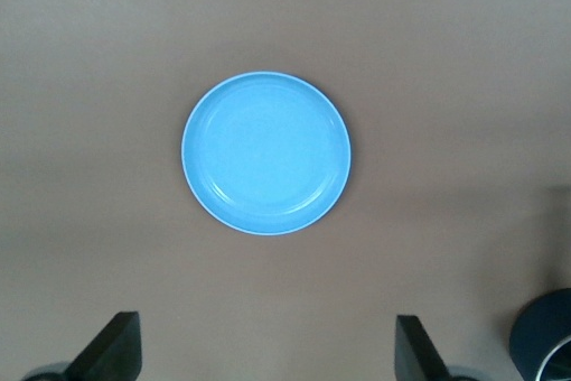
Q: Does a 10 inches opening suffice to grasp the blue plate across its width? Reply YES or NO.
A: YES
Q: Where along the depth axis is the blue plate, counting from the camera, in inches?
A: roughly 20.7 inches
